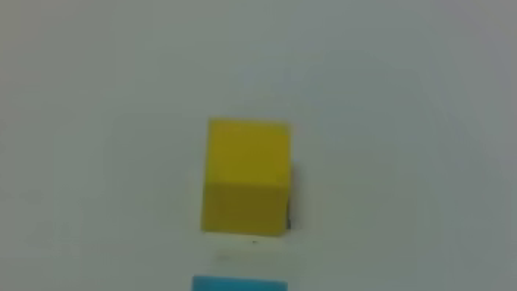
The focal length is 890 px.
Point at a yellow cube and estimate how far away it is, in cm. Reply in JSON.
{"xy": [247, 191], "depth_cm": 40.6}
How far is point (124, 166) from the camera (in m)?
0.455
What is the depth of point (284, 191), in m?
0.405
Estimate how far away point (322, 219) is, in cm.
44.4
